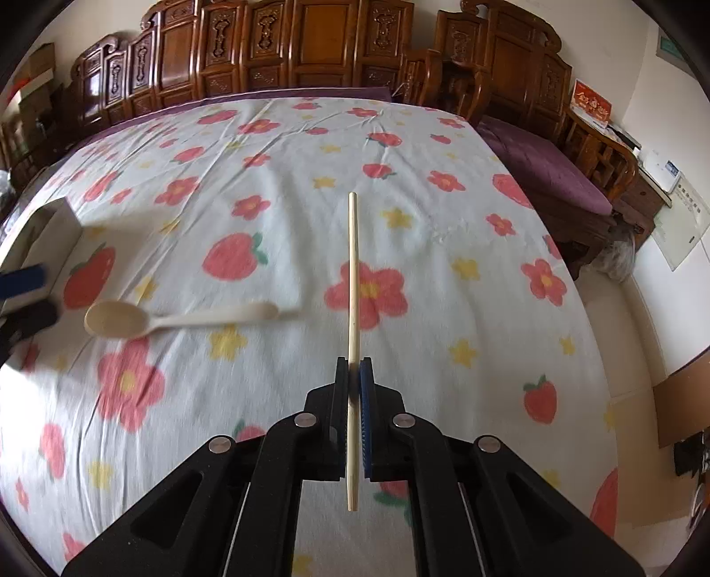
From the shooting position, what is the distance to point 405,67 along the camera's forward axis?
0.699m

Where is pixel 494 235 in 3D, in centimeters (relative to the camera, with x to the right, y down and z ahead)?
(13.4, -6.0, 23.0)

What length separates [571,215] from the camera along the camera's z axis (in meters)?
0.619

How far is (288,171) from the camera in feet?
0.852

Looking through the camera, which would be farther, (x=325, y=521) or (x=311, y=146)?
(x=311, y=146)

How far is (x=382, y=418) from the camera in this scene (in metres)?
0.082

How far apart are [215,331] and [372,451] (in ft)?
0.425

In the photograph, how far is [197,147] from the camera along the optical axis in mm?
299

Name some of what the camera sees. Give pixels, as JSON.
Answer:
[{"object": "chopstick", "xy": [353, 275]}]

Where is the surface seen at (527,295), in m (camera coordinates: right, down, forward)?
(0.144, -0.003, 0.194)

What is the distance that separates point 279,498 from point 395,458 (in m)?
0.034

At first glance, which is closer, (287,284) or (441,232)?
(287,284)

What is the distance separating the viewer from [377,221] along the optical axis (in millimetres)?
223

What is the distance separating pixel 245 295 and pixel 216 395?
69 mm

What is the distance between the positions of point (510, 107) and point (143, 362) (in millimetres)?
1381

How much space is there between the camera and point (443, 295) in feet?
0.610

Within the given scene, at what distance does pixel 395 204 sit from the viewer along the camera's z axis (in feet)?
0.783

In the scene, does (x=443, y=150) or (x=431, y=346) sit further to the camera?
(x=443, y=150)
